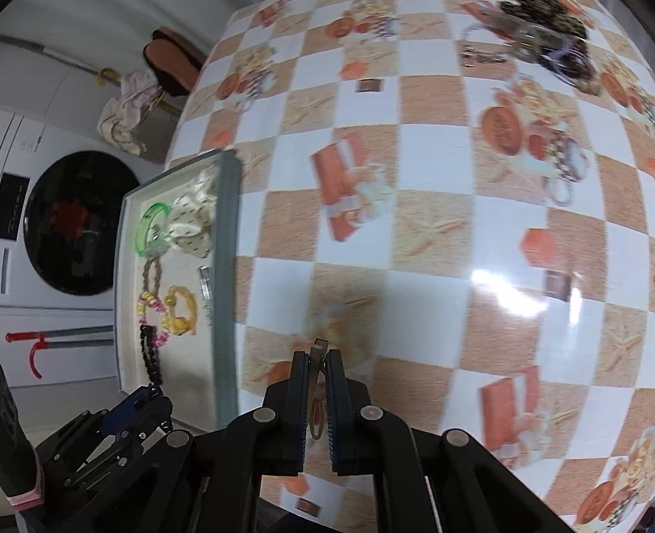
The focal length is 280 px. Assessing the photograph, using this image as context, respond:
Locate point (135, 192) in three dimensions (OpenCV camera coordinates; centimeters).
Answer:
(-27.3, -11.3, 32.6)

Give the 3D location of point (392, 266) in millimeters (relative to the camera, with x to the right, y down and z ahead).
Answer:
(51, 0, 216)

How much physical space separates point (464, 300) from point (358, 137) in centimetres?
17.0

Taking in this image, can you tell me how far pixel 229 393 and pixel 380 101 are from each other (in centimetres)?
32.4

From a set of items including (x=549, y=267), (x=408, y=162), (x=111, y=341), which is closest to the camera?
(x=549, y=267)

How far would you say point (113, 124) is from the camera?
631 millimetres

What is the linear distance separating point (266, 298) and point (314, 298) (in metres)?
0.05

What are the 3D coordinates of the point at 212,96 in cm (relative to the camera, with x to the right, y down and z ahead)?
(-16.7, -25.9, 33.9)

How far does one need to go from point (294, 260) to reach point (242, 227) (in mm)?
73

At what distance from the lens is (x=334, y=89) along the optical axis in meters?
0.26

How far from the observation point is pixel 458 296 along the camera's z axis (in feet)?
0.63

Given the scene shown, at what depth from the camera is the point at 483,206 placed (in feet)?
0.63

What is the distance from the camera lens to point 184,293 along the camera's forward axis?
29.1cm

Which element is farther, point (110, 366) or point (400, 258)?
point (110, 366)

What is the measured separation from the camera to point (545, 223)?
0.17 m

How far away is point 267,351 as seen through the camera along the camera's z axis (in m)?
0.25

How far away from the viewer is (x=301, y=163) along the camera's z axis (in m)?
0.26

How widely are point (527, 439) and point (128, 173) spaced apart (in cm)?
120.0

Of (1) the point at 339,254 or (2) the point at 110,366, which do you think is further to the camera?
(2) the point at 110,366

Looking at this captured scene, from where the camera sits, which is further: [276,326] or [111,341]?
[111,341]

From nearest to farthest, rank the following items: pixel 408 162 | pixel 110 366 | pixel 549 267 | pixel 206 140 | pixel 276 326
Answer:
1. pixel 549 267
2. pixel 408 162
3. pixel 276 326
4. pixel 206 140
5. pixel 110 366

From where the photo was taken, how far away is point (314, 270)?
241 millimetres

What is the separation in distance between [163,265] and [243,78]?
280 millimetres
